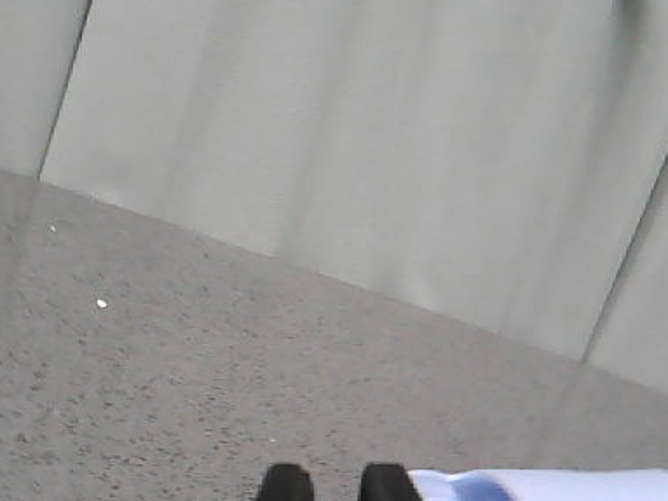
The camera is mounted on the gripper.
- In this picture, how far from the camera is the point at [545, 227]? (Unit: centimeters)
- 66.4 cm
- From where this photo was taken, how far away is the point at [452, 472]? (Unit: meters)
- 0.408 m
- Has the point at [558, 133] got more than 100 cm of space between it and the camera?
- No
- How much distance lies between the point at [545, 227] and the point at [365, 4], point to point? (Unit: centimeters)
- 21.5 cm
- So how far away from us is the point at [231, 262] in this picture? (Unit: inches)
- 23.2 in
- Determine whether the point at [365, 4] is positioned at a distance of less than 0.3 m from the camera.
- No
